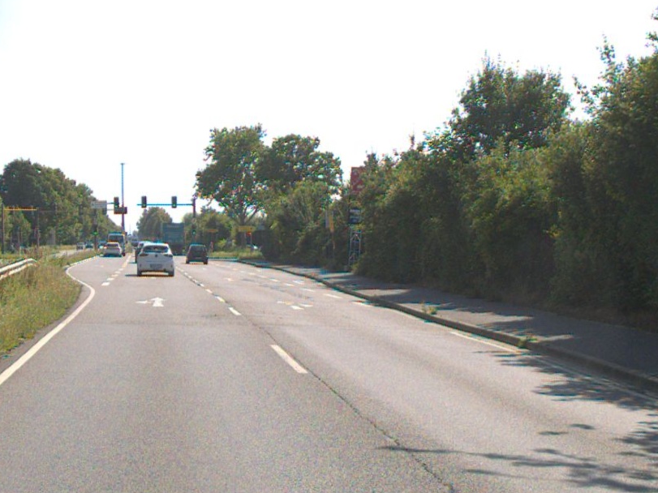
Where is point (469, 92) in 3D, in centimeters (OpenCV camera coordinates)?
(432, -459, 4164)

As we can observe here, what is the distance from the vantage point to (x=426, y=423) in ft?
39.0

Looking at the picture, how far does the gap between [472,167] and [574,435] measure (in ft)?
88.4

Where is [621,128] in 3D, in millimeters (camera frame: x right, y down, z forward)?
(4591, -1783, 21423)

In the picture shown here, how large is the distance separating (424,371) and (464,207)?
2007cm

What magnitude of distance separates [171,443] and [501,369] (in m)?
8.47

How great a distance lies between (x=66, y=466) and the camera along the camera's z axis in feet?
29.3

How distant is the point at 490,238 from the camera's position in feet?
113

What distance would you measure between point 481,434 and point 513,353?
358 inches

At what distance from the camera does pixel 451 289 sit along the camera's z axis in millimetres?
39867

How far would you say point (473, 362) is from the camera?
18.6 meters

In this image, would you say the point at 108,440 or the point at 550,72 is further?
the point at 550,72

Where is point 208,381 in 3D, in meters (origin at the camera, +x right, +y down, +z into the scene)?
(-1.38, 1.47, 14.90)

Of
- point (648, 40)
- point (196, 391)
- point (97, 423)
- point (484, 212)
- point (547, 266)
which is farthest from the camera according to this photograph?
point (484, 212)

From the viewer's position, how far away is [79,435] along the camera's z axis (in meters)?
10.4

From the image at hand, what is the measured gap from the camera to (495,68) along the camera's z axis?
4160cm

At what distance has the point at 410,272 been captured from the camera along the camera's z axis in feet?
165

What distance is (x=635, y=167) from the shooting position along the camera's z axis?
22.9m

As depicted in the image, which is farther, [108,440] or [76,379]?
[76,379]

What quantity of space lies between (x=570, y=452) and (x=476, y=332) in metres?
14.8

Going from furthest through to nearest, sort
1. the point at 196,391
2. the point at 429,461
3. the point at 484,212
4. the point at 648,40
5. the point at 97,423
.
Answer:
1. the point at 484,212
2. the point at 648,40
3. the point at 196,391
4. the point at 97,423
5. the point at 429,461

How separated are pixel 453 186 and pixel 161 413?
29.5 m
